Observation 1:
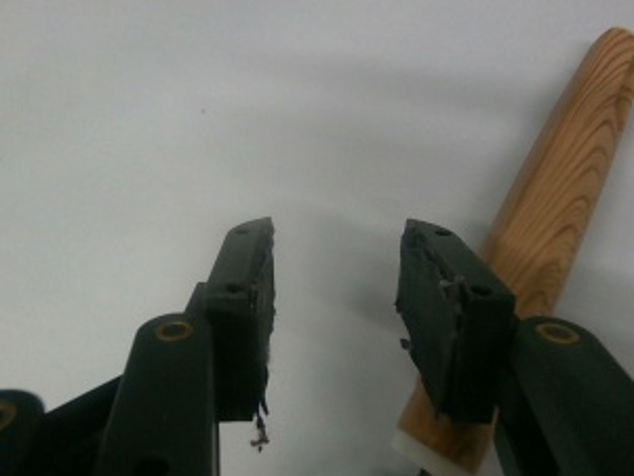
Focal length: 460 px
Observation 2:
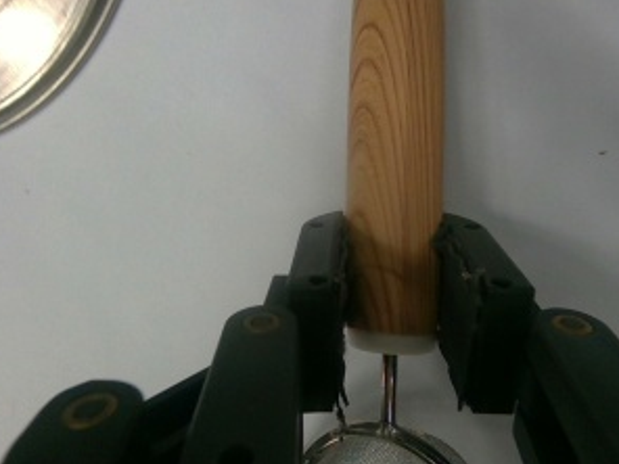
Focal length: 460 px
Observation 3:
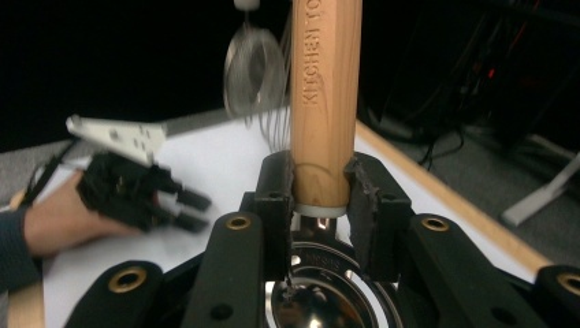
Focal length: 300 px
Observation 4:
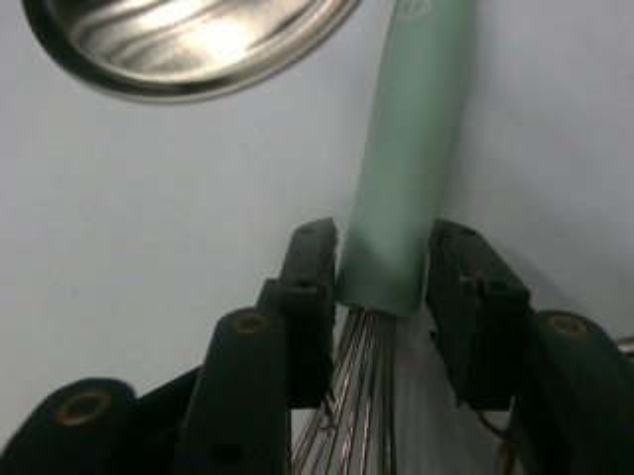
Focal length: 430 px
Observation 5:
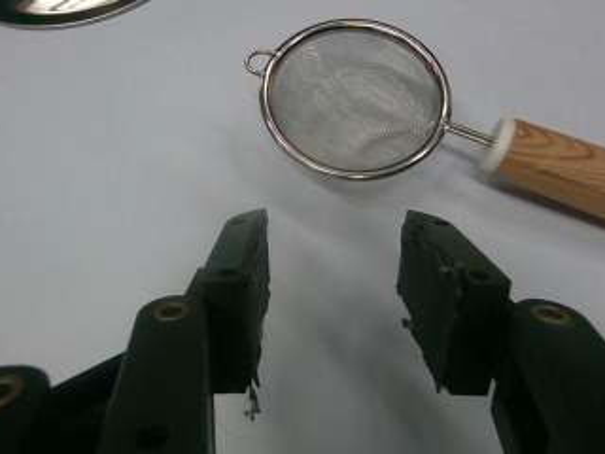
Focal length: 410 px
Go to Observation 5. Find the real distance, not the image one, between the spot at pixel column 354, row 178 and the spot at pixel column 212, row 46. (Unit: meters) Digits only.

0.118

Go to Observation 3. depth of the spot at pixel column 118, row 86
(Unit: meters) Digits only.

1.151

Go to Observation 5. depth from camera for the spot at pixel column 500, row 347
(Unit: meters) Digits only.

0.073

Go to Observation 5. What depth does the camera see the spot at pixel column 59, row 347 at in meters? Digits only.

0.142

